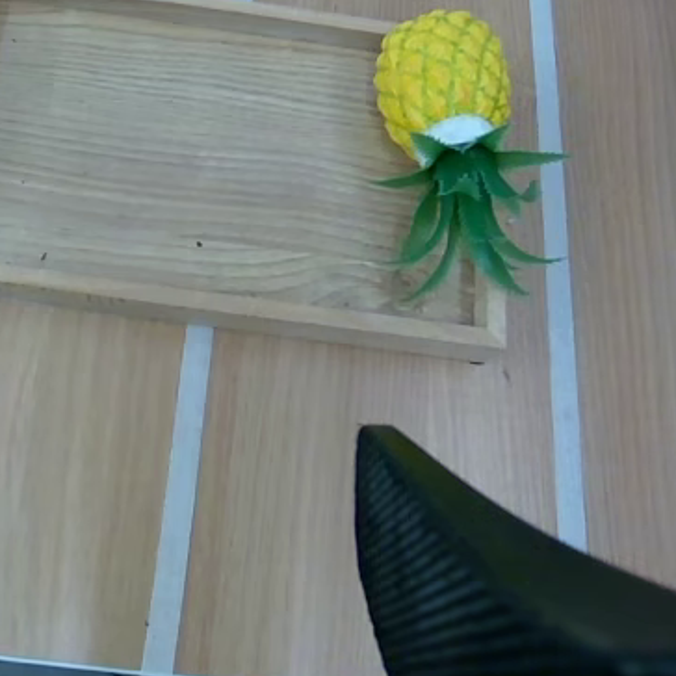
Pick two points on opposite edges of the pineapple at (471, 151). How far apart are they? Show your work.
Real span ≈ 11.0 cm
Endpoints: (463, 12), (478, 266)
Span in the image = sqrt((478 - 463)^2 + (266 - 12)^2) = 254 px
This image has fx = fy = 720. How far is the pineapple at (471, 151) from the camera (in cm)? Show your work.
Distance from the camera = focal length * real span / span in the image = 720 * 11.0 / 254 = 31.2 cm
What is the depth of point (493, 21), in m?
0.389
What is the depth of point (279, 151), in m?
0.343
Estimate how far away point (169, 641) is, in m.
0.277
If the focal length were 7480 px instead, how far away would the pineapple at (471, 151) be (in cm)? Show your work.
Distance from the camera = focal length * real span / span in the image = 7480 * 11.0 / 254 = 323.9 cm
